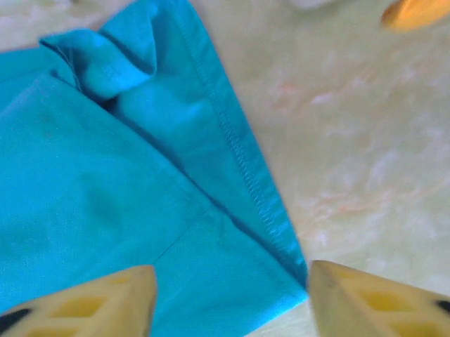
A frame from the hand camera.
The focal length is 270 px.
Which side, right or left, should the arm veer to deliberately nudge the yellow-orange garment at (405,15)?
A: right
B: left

A

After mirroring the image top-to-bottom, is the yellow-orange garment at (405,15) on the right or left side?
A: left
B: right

B

